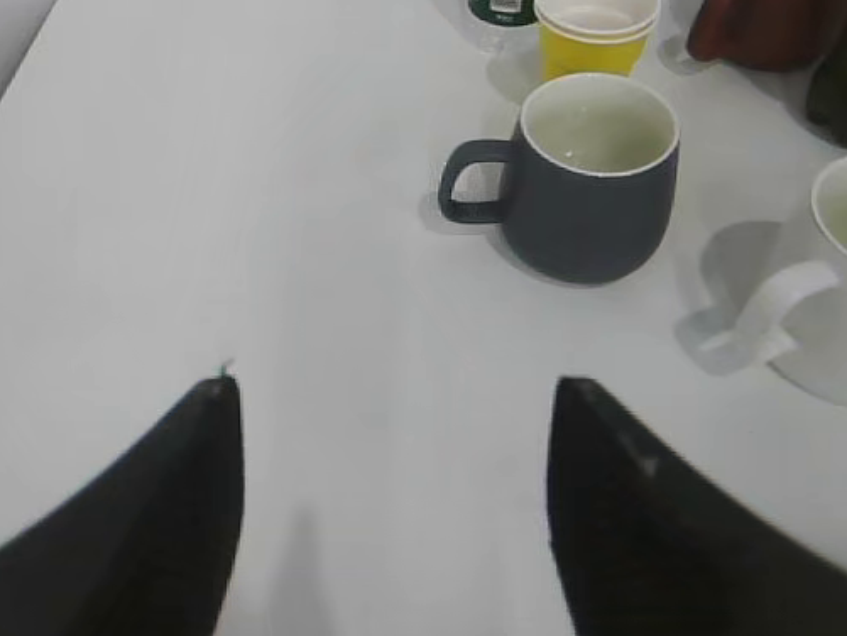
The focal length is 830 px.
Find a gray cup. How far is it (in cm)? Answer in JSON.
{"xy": [592, 176], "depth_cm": 38.0}
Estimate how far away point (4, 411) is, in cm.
39.6
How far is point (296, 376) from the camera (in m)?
0.405
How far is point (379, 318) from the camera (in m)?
0.427
